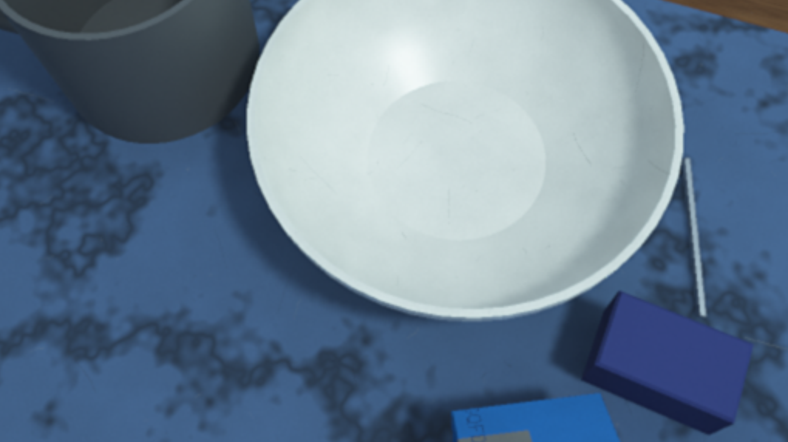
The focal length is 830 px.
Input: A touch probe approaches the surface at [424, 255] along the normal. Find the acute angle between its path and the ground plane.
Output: About 62°
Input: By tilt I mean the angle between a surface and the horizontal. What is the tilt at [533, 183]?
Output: About 1°
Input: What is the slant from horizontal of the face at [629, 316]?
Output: About 0°
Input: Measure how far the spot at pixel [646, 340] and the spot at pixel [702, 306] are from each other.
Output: About 4.6 cm
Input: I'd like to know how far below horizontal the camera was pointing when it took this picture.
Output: About 68°
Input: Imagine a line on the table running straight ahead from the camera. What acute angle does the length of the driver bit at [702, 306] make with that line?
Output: About 6°
